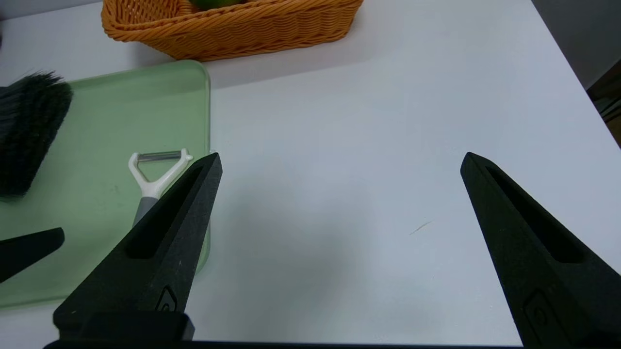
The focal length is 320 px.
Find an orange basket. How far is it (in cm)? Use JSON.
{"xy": [255, 27], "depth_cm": 33.5}
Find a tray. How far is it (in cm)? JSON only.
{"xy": [138, 110], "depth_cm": 37.6}
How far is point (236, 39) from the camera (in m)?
0.357
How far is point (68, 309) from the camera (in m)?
0.060
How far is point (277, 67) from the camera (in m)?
0.383
